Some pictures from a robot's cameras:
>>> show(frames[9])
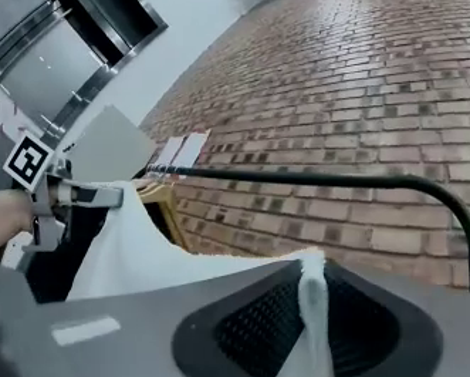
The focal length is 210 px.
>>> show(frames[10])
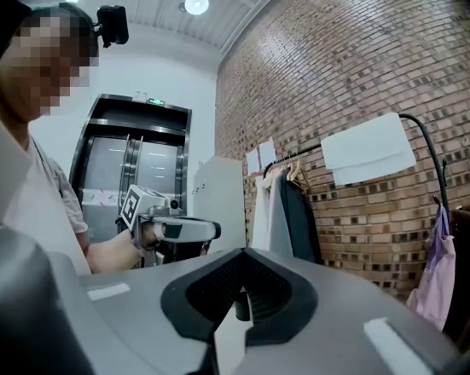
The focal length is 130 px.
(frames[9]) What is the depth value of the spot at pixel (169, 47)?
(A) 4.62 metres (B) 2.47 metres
(B) 2.47 metres
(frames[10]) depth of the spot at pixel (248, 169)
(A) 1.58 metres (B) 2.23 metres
(A) 1.58 metres
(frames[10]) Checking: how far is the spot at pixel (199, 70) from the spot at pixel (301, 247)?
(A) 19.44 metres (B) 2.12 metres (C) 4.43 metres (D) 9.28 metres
(C) 4.43 metres
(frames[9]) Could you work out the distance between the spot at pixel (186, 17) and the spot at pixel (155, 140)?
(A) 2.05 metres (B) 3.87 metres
(A) 2.05 metres
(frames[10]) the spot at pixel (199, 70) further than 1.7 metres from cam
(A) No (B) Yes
(B) Yes
